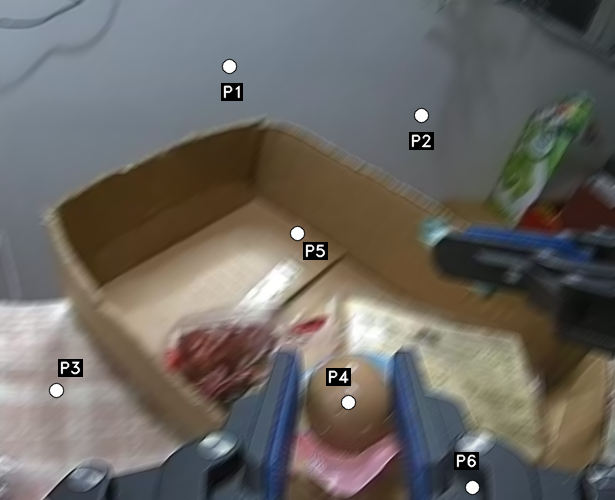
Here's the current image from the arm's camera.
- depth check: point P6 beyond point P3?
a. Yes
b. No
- b
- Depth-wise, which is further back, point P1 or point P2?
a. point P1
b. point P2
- b
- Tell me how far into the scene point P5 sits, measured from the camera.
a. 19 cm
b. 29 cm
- b
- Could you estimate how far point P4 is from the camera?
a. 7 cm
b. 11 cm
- b
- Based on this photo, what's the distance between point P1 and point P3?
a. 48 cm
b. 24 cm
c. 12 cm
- a
